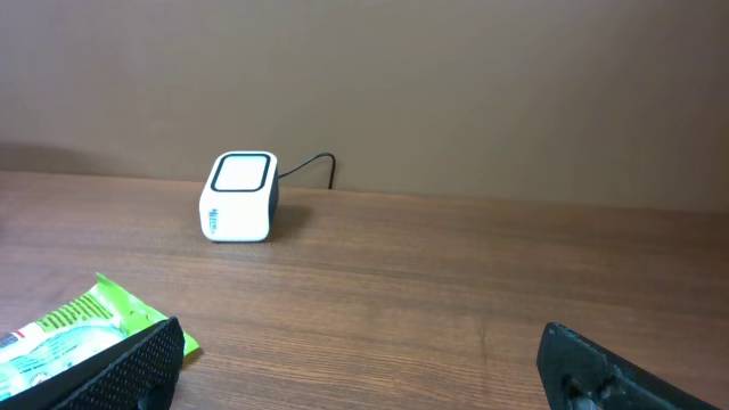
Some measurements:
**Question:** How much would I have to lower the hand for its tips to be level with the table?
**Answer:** To bring its tips level with the table, the hand must descend 18.6 cm.

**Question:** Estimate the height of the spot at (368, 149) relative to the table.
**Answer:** Measured up from the table, the spot at (368, 149) is at 7.5 cm.

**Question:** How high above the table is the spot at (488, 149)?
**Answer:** Relative to the table, the height of the spot at (488, 149) is 8.5 cm.

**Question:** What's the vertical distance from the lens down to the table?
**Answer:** The camera is 25.8 cm above the table.

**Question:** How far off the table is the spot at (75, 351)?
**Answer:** The spot at (75, 351) is 4.7 cm above the table.

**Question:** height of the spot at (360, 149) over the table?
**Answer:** Measured up from the table, the spot at (360, 149) is at 7.4 cm.

